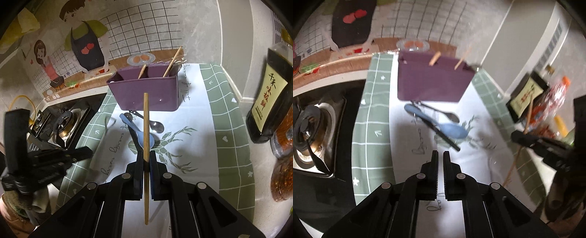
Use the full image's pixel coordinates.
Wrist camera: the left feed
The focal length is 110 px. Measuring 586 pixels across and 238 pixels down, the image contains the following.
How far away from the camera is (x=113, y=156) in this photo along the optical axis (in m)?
0.26

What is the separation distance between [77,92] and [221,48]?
0.77 meters

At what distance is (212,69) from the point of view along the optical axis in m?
0.31

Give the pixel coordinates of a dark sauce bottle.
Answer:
(269, 102)

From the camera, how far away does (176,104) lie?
287mm

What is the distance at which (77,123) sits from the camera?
1.184 feet

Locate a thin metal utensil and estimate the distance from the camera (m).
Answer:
(105,125), 0.332 m

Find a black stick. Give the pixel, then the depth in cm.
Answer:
[133, 135], 28.5 cm

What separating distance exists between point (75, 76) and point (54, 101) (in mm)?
411

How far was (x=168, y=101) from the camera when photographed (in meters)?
0.28

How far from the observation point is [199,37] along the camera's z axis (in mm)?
263

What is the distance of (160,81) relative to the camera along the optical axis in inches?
9.37

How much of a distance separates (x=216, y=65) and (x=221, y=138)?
26.9 centimetres

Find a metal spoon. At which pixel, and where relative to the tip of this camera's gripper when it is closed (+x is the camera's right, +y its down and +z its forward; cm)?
[155,126], offset (2.4, -3.1, 15.5)

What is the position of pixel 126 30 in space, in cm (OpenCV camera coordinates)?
(-7.0, -33.6, 29.8)

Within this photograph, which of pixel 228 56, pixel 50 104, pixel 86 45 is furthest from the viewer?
pixel 50 104

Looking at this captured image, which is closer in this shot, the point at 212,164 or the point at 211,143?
the point at 212,164

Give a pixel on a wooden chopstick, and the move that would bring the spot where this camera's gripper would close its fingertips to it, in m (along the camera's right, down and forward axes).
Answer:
(146,128), offset (-0.001, -0.032, -0.008)

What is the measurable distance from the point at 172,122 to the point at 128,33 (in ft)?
1.16

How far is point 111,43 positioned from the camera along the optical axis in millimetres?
344

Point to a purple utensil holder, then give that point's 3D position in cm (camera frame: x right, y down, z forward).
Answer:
(159,93), at (3.1, -7.6, 26.6)

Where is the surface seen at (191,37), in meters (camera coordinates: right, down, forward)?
(0.153, -0.296, 0.273)

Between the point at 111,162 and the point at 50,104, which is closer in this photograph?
the point at 111,162
